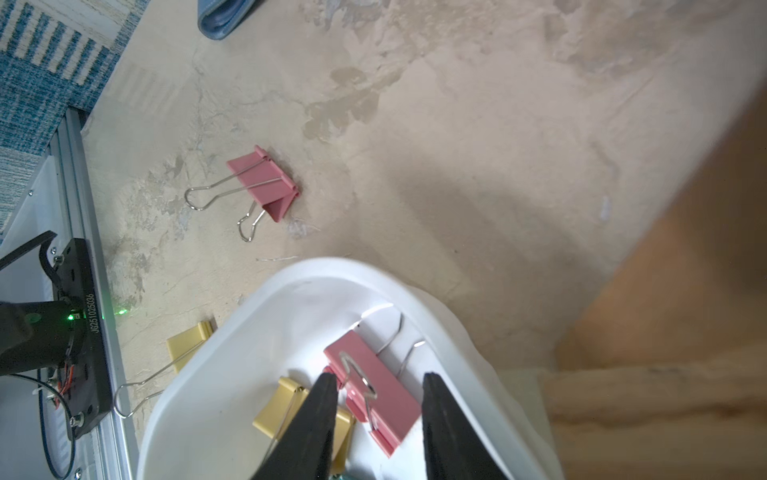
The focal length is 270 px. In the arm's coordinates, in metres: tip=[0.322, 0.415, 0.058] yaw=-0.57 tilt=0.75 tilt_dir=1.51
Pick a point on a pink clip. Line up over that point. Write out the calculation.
Pink clip: at (265, 183)
Going straight down, the gripper lands at: (416, 362)
Offset right in the image ~ -0.097 m
Offset up in the image ~ 0.098 m
Image right, in the arm's axes = (cos(yaw), sin(yaw)) = (cos(-0.57), sin(-0.57)) = (0.842, -0.540)
Image up, in the arm's axes = (-sin(yaw), cos(yaw)) = (0.540, 0.842)
Move = offset right * image right + offset up * image up = -0.097 * (0.842, -0.540) + 0.098 * (0.540, 0.842) = (-0.029, 0.135) m
Goal = tip + move = (0.322, 0.415) + (-0.029, 0.135) = (0.293, 0.550) m
Distance to move = sqrt((-0.029)**2 + 0.135**2) = 0.138 m
Lined up before the move (within 0.02 m)? 0.138 >= 0.02, so no
